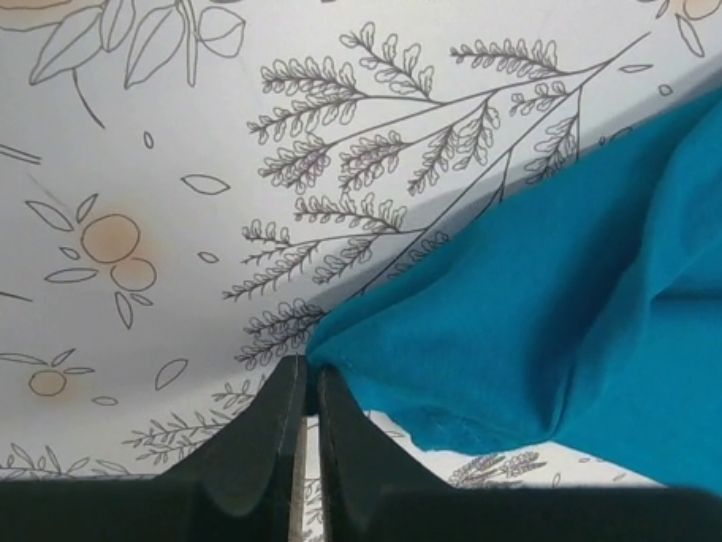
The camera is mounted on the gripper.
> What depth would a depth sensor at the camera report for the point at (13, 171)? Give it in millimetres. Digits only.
121
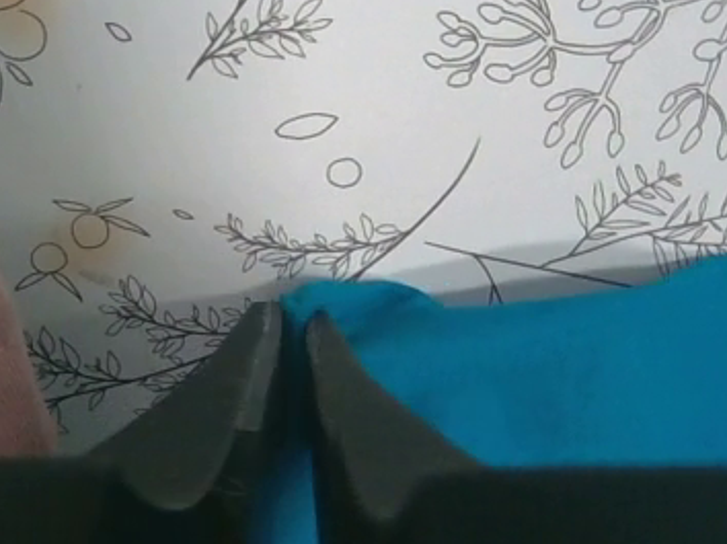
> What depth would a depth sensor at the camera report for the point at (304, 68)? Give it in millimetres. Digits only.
144
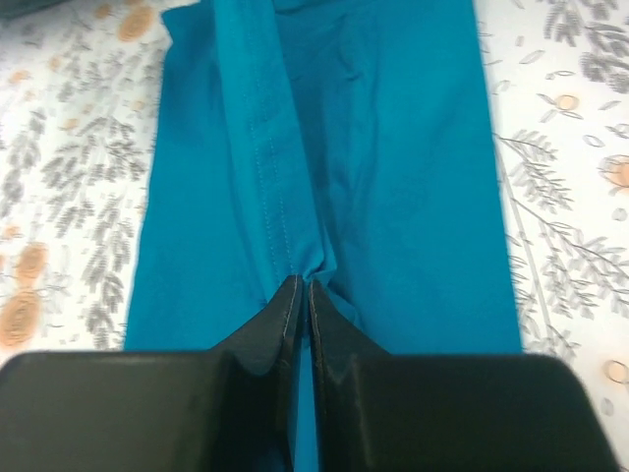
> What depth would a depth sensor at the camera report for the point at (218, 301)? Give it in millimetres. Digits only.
215
